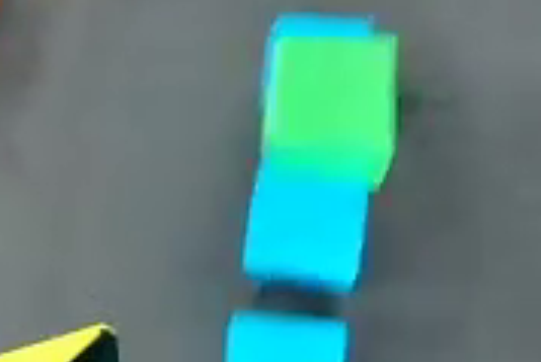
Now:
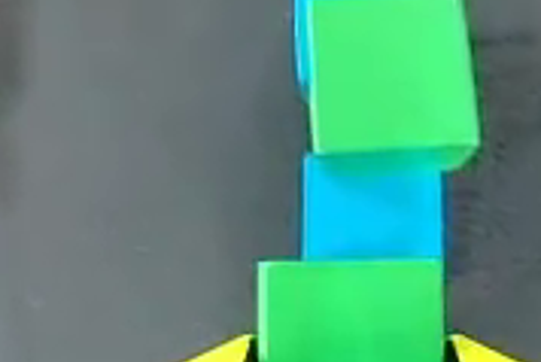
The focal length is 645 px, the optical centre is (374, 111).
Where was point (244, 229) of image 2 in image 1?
[203, 236]
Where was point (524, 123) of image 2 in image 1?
[454, 172]
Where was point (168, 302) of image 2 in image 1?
[130, 285]
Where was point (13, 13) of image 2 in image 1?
[37, 28]
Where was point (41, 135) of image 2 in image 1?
[44, 131]
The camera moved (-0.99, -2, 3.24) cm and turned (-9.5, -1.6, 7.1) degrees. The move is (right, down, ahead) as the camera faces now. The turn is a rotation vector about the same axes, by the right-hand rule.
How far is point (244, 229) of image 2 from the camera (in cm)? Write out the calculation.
Same point in image 1: (203, 236)
Lens distortion: too large to triangulate
Depth by eye ≈ 16.6 cm
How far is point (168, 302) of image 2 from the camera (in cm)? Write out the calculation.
Same point in image 1: (130, 285)
Lens distortion: too large to triangulate
Depth by eye ≈ 16.1 cm
